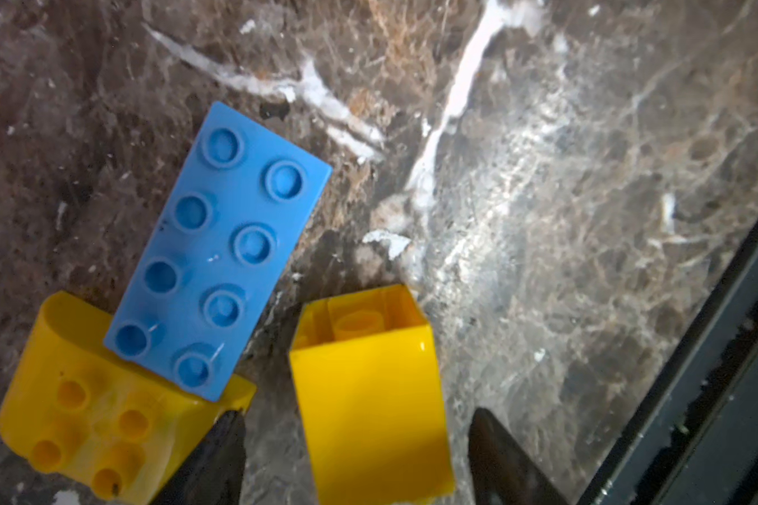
Assuming the on-edge blue lego @ <249, 187> stays put, should the yellow lego @ <361, 355> be carried down or up in the picture to reach it?
Answer: Up
left or right: which way must the on-edge blue lego @ <249, 187> be moved to line up with the gripper?
Answer: Right
